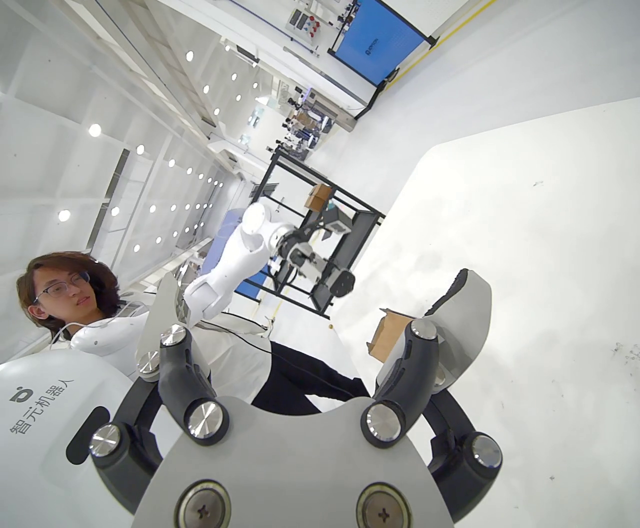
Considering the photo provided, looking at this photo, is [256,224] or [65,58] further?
[65,58]

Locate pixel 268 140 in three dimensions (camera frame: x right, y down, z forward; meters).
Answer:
(-0.837, -2.467, 5.125)

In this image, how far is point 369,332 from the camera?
0.575 meters

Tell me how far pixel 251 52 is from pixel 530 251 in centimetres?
447.7

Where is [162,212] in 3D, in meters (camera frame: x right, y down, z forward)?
(-2.984, -0.879, 4.947)

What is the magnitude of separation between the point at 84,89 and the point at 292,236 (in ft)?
12.742

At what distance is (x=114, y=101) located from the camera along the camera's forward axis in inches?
122.30

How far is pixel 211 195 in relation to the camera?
17.866 ft

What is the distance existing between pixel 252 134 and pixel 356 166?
113.27 inches

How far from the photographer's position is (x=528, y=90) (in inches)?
47.38

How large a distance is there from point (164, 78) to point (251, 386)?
4.828 m

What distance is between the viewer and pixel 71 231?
3273 millimetres

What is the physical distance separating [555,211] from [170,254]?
594.2 centimetres

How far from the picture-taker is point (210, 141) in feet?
17.096

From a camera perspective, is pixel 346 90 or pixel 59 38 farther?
pixel 346 90

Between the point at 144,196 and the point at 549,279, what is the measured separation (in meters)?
5.413

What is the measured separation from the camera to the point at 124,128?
346.4 cm

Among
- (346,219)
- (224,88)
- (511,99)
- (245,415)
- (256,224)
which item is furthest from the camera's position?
(224,88)

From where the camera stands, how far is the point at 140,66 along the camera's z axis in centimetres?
297.1

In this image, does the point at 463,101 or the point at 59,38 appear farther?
the point at 59,38

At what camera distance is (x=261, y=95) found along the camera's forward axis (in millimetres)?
4913

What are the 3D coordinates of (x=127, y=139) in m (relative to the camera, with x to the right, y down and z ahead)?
(-2.750, -1.786, 3.602)

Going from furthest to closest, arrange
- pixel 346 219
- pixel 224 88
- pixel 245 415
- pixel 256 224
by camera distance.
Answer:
pixel 224 88 → pixel 256 224 → pixel 346 219 → pixel 245 415
